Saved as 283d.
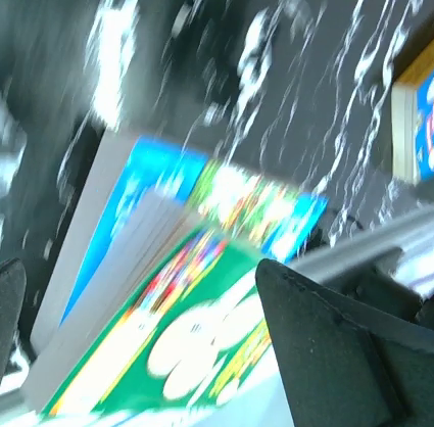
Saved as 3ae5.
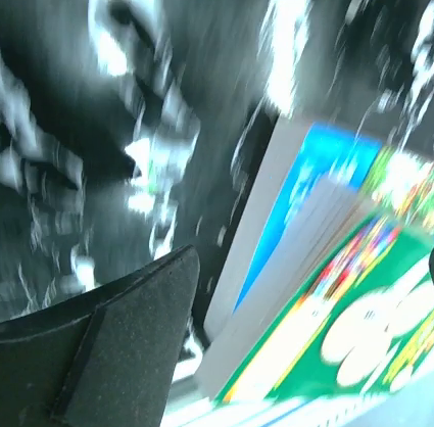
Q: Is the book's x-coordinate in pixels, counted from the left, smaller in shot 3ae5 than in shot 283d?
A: no
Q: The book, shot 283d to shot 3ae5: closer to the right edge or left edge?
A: right edge
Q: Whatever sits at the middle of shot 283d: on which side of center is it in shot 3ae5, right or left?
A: right
